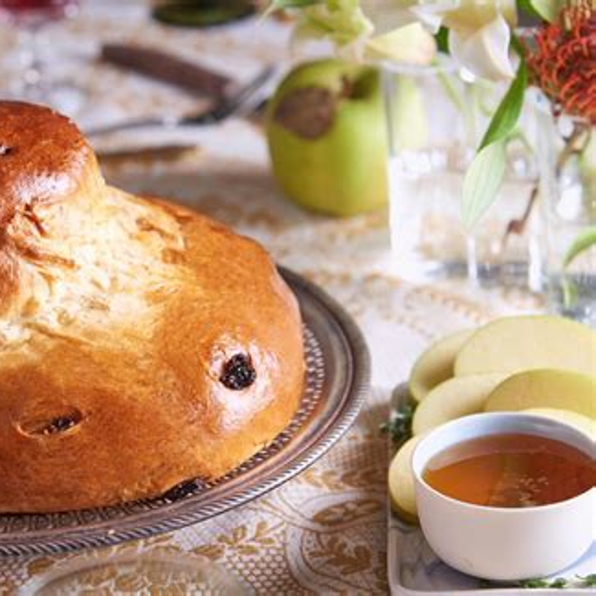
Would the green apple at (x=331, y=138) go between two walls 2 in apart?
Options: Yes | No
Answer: No
